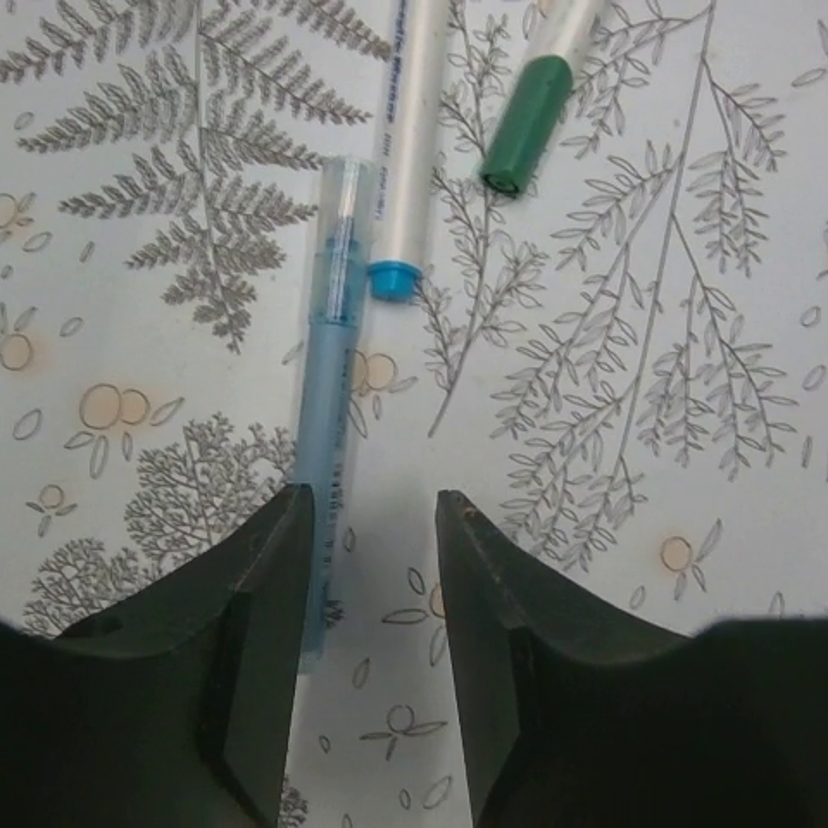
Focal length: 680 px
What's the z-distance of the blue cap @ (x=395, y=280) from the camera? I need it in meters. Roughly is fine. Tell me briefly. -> The distance between the lens and the blue cap @ (x=395, y=280) is 0.16 meters.
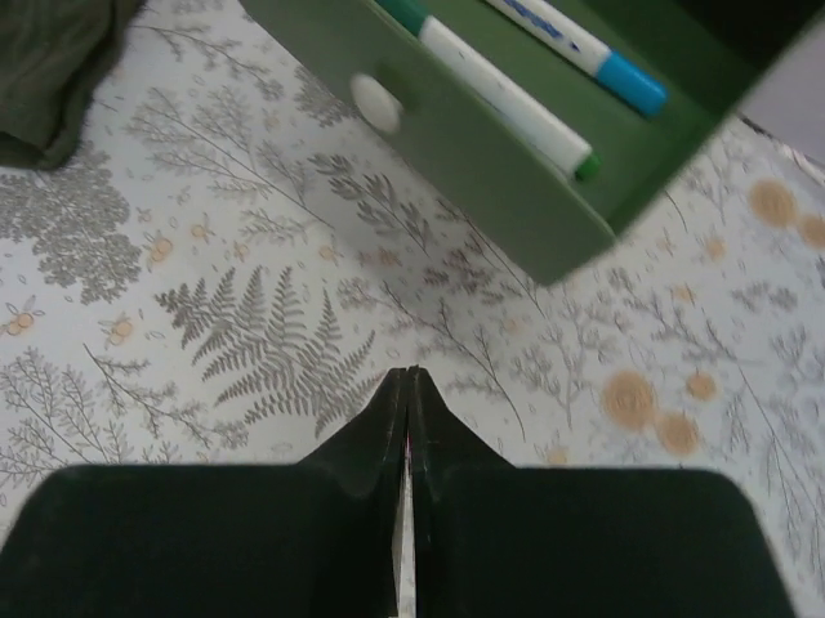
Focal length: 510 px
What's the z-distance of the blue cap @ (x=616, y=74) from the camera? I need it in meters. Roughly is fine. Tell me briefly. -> The distance between the lens and the blue cap @ (x=616, y=74) is 0.21 meters.
